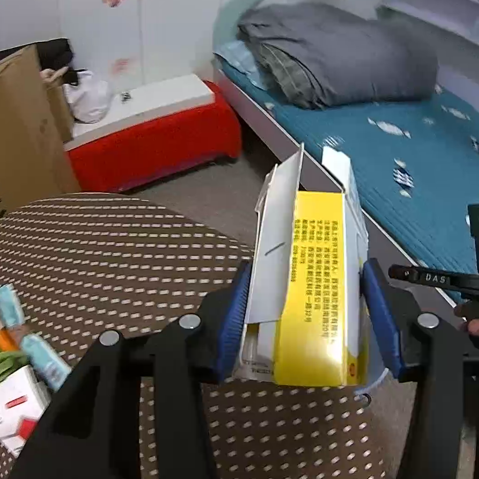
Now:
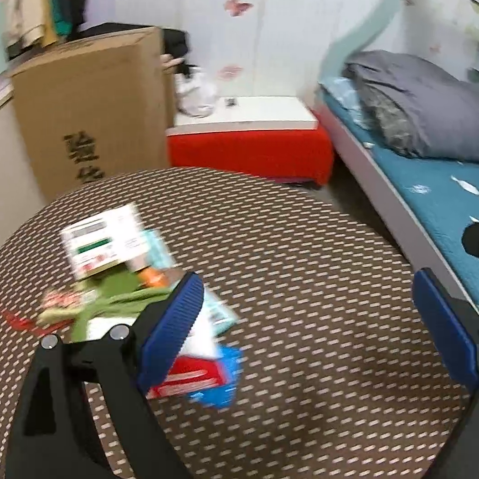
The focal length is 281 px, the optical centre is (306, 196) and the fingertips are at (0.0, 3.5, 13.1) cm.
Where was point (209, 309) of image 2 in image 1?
[47, 366]
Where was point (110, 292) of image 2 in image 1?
out of view
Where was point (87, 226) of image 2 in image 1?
out of view
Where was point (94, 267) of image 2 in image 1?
out of view
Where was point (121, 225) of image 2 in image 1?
out of view
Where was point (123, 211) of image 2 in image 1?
out of view
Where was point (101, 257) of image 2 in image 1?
out of view
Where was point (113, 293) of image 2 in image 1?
out of view
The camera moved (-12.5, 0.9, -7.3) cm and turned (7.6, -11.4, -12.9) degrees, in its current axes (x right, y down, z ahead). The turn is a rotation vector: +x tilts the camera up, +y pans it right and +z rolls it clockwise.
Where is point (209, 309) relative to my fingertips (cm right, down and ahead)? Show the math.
In image 1: (47, 366)
Lens distortion: too large to triangulate
Depth by eye ≈ 21.9 cm
Right of the camera ≈ -8.4 cm
Down from the camera ≈ 9.8 cm
From the fingertips = (right, down, depth) - fingertips = (-8.4, 9.8, 21.9) - (0.0, 3.5, 13.1) = (-8.4, 6.3, 8.8) cm
Between the fingers? no
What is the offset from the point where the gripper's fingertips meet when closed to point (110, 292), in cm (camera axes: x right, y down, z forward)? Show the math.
In image 1: out of view, so can't triangulate
Depth by eye ≈ 19.3 cm
Right of the camera ≈ -17.4 cm
Down from the camera ≈ 8.5 cm
From the fingertips = (right, down, depth) - fingertips = (-17.4, 8.5, 19.3) - (0.0, 3.5, 13.1) = (-17.4, 5.0, 6.2) cm
Between the fingers? no
